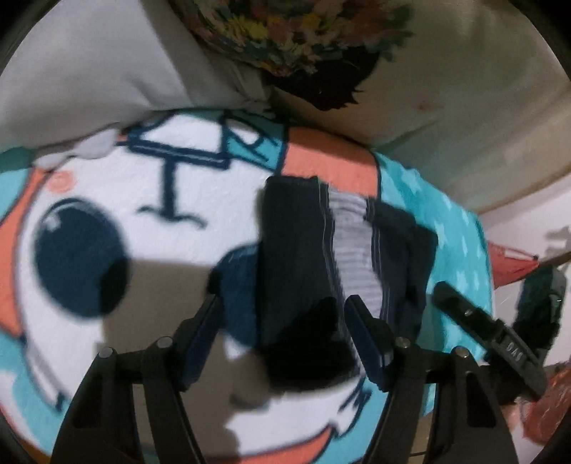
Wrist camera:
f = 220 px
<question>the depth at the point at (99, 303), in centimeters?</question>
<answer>10.7 cm</answer>
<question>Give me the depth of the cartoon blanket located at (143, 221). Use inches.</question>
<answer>5.4 in</answer>
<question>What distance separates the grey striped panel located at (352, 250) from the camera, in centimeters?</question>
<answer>14.8 cm</answer>
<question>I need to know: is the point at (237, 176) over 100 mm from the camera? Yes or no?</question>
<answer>yes</answer>
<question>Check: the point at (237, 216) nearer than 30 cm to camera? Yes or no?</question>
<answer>yes</answer>
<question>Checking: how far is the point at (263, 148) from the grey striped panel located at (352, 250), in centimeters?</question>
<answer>12.5 cm</answer>
